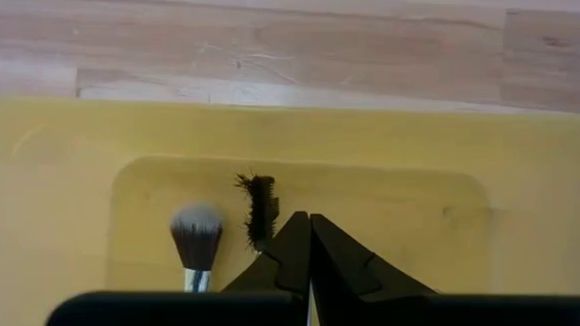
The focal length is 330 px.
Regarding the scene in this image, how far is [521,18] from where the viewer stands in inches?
5.75

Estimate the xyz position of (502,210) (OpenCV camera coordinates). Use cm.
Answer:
(9.1, 2.0, 14.0)

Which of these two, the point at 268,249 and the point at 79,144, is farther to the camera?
the point at 79,144

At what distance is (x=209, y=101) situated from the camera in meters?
0.150

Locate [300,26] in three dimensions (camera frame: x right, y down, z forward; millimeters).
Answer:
(4, -63, 151)

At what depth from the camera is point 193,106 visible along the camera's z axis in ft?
0.494

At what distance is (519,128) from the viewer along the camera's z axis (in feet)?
0.468

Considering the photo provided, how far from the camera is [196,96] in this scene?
0.151 meters

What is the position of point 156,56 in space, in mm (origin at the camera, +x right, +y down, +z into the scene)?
(-64, -50, 153)

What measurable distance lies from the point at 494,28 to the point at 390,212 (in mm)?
93

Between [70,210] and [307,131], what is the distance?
11.8 centimetres

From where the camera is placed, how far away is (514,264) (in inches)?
5.45

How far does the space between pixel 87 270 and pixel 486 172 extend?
0.186 metres

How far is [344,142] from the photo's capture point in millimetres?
146

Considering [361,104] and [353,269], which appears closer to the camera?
[353,269]

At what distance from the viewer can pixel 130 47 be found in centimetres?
15.4

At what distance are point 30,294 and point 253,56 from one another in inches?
6.10

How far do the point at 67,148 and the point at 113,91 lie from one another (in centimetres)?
3.6

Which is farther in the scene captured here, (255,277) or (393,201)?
(393,201)

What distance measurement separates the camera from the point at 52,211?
0.495 ft
